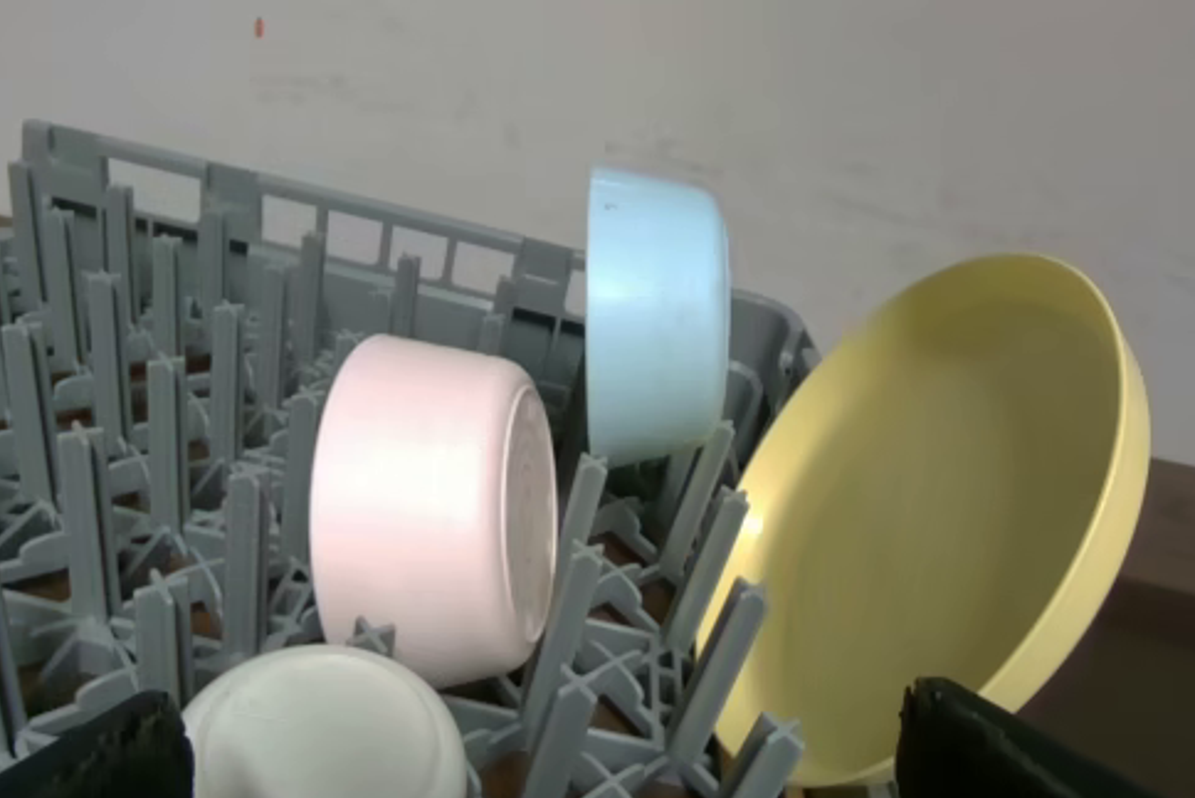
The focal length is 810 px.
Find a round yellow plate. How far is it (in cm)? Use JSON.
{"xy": [946, 480], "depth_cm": 26.2}
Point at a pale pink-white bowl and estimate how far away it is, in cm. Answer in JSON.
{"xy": [435, 497], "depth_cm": 21.5}
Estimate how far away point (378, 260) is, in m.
0.492
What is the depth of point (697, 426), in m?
0.290
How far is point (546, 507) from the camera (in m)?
0.280
